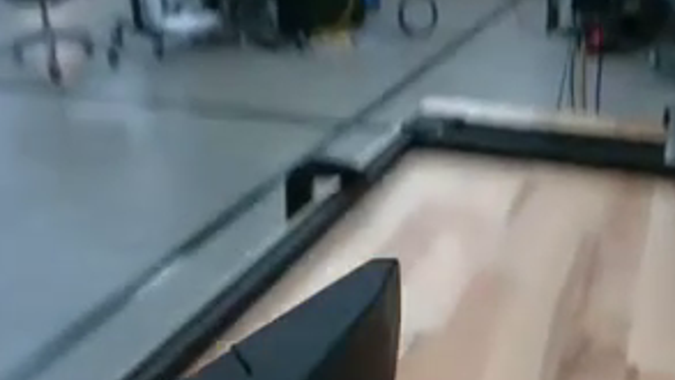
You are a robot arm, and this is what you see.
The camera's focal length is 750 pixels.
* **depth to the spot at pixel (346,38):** 4.53 meters
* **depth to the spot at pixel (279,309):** 0.56 meters
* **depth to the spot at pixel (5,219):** 2.66 meters
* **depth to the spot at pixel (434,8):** 4.86 meters
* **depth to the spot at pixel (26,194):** 2.82 meters
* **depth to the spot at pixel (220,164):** 2.95 meters
